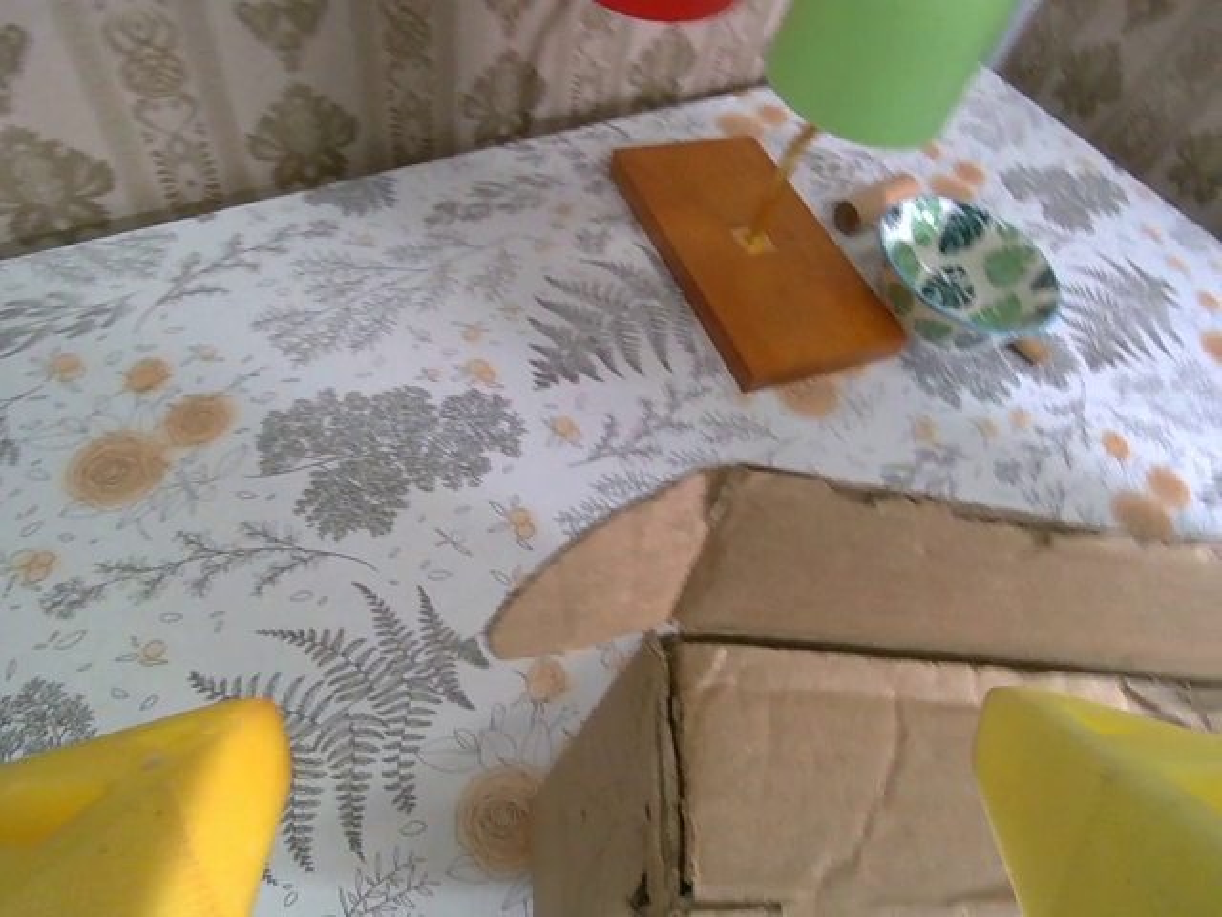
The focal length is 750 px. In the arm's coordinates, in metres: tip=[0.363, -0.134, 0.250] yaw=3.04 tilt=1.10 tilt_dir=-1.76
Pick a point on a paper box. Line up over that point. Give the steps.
Paper box: at (774, 763)
Where the gripper would land: (521, 912)
Gap right in the image: about 0.039 m
Gap up in the image: about 0.011 m
Image right, in the arm's axes = (cos(yaw), sin(yaw)) = (cos(3.04), sin(3.04)) = (-0.995, 0.101)
Image up, in the arm's axes = (-sin(yaw), cos(yaw)) = (-0.101, -0.995)
Move = gap right * image right + gap up * image up = 0.039 * (-0.995, 0.101) + 0.011 * (-0.101, -0.995) = (-0.040, -0.007) m
Goal = tip + move = (0.363, -0.134) + (-0.040, -0.007) = (0.323, -0.141) m
Distance to move = sqrt((-0.040)^2 + (-0.007)^2) = 0.041 m
Already lined up (within 0.02 m)? 0.041 >= 0.02, so no
